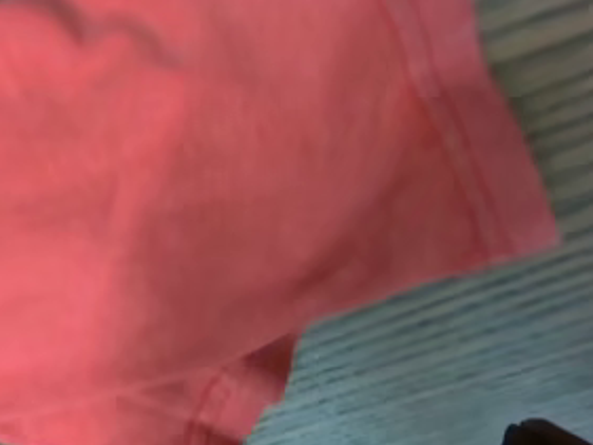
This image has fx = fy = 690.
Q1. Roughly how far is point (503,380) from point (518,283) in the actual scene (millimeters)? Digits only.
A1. 30

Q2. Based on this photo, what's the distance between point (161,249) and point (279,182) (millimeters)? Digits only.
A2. 42

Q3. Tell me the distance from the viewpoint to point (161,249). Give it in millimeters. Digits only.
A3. 206

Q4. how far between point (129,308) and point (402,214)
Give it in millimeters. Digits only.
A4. 88

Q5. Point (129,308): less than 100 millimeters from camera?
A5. No

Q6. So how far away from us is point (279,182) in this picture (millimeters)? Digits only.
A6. 198

